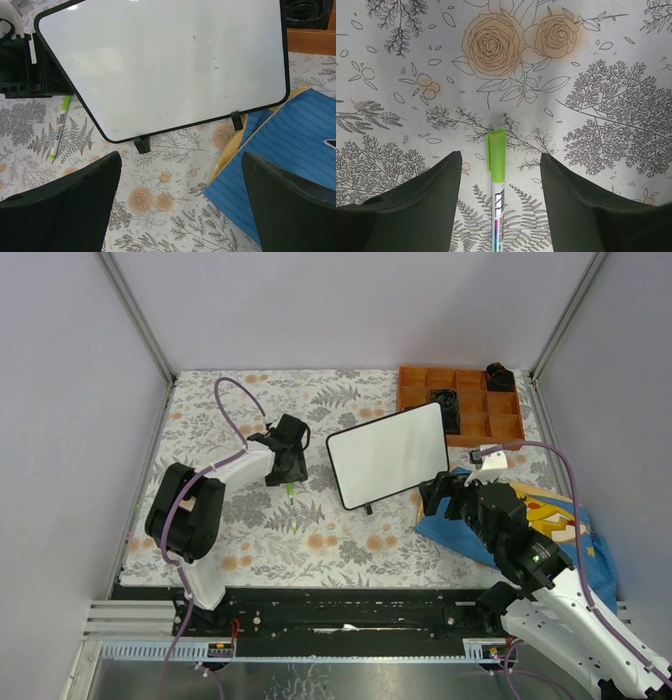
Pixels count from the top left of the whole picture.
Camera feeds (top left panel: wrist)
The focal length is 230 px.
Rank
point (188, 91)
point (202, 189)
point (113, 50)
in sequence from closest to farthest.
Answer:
point (113, 50)
point (188, 91)
point (202, 189)

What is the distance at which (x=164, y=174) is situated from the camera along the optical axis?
369 mm

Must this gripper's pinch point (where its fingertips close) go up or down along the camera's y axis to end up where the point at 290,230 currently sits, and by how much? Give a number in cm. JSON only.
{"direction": "down", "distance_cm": 1.8}

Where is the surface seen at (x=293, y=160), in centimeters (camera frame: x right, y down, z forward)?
(17.0, 4.6, 29.4)

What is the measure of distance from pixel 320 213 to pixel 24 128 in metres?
0.569

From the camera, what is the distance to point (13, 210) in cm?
5.7

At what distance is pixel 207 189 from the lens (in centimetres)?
31.9

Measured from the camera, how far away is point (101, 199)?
0.378 ft

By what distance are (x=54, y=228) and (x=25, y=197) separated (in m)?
0.014

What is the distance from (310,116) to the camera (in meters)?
0.310

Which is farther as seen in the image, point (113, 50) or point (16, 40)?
point (16, 40)

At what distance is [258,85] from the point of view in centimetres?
30.5

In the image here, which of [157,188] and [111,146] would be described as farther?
[111,146]

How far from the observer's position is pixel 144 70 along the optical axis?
308mm

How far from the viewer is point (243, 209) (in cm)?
29.8

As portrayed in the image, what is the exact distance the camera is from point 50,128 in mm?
483

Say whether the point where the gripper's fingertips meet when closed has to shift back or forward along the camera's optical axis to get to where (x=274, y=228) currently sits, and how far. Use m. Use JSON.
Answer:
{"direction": "back", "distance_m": 0.055}

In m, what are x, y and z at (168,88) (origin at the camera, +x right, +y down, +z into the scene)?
(0.002, -0.053, 0.321)

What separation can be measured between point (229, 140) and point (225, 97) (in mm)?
73

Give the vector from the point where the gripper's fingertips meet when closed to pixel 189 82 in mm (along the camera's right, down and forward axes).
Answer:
(21, -80, 164)

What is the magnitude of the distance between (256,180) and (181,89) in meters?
0.220

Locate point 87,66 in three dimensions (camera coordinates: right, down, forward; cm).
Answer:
(-10.9, -8.0, 31.6)

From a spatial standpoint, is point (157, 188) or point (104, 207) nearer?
point (104, 207)

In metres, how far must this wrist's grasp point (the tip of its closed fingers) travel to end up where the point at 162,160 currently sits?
0.234

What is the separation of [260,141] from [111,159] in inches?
9.68

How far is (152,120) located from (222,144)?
0.383 feet

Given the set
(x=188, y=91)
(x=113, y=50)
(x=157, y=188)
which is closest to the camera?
(x=113, y=50)
